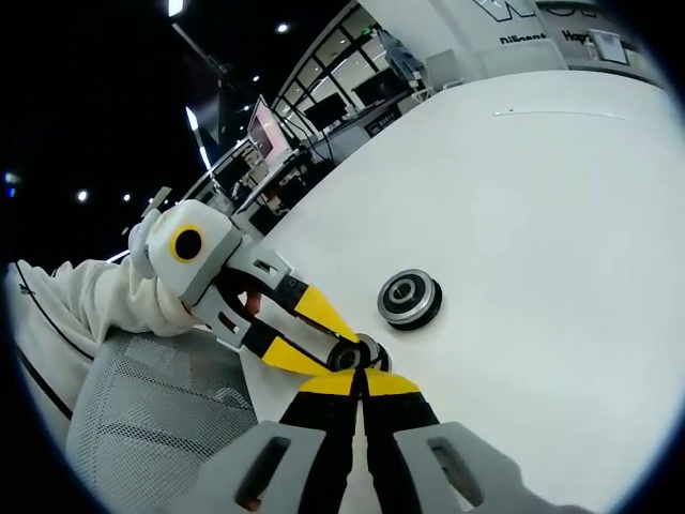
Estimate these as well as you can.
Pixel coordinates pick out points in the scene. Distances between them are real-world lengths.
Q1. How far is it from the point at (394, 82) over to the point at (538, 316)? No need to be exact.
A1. 270 cm

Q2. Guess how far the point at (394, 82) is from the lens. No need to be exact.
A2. 188 cm

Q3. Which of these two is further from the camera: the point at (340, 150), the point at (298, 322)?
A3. the point at (340, 150)

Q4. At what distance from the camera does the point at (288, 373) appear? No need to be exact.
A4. 19 cm

